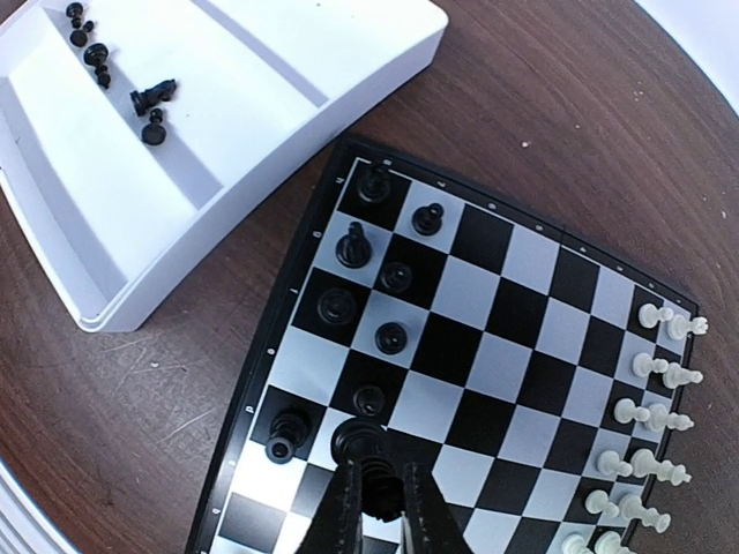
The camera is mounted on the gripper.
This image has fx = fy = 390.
> Estimate how far from the lens the point at 631,263 is. In centimetres, please. No need to be exact. Answer in a sentence.
The distance between the lens and the point at 631,263 is 22 centimeters.
> please estimate depth for the point at 512,501
In centimetres, please. No need to be exact. Answer in a sentence.
The image puts the point at 512,501 at a depth of 19 centimeters.
> What depth does the camera see the point at 624,350 at in centimetres? No need to be exact. Answer in a sentence.
The depth of the point at 624,350 is 21 centimeters.
> How far is the point at 293,259 from where the picture was taken in centimetres? No need to be exact. Answer in a sentence.
The image puts the point at 293,259 at a depth of 19 centimeters.
> Let me know whether the point at 171,119 is farther from the camera than 9 centimeters.
Yep
> What distance is the point at 90,341 from the camera at in centimetres? No need to be exact. Answer in a sentence.
From where the picture was taken, the point at 90,341 is about 19 centimeters away.
> What's the length of the vector from the point at 171,119 to the point at 90,341 in centimetres? No need to be exact. Answer in a sentence.
From the point at 171,119 to the point at 90,341 it is 15 centimeters.
